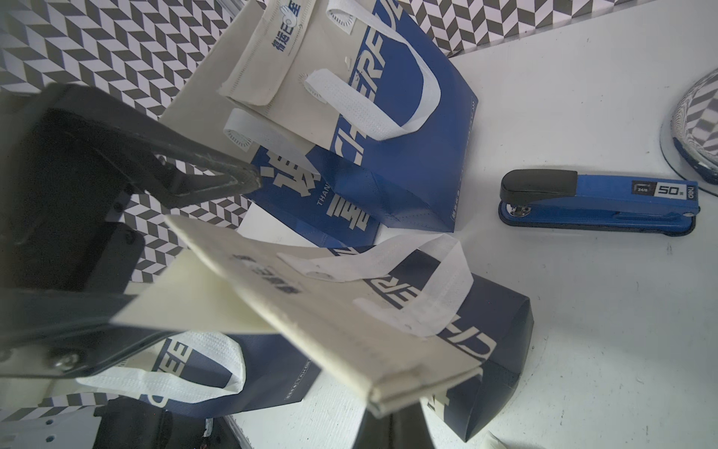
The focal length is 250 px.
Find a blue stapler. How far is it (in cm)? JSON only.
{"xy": [547, 198], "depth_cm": 24.1}
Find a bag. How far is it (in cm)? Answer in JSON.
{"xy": [333, 78], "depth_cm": 22.8}
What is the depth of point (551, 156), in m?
0.304
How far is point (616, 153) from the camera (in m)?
0.271
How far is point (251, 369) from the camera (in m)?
0.251
